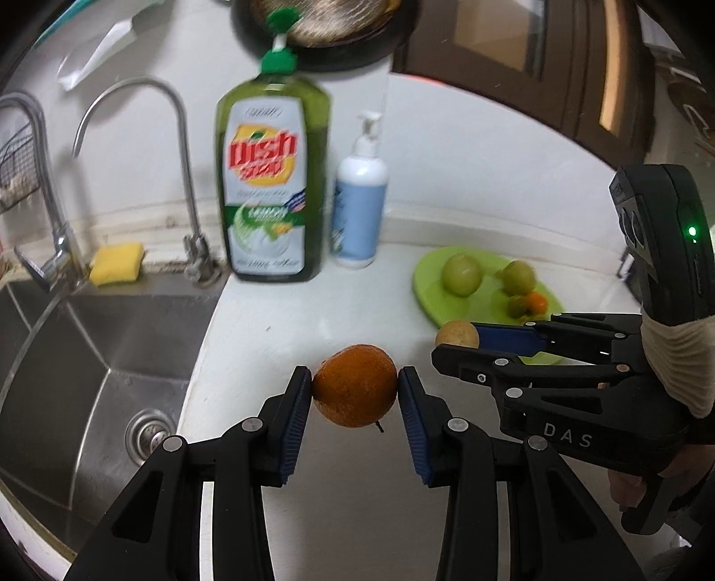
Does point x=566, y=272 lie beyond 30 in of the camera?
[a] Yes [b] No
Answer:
b
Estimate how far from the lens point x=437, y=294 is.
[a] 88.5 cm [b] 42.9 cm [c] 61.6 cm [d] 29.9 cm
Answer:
d
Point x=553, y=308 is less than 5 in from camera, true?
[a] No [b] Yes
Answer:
a
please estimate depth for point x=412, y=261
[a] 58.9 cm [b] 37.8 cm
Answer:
b
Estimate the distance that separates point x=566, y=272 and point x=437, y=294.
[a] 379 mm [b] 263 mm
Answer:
a
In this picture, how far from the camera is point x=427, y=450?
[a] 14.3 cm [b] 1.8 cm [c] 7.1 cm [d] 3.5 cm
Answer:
c
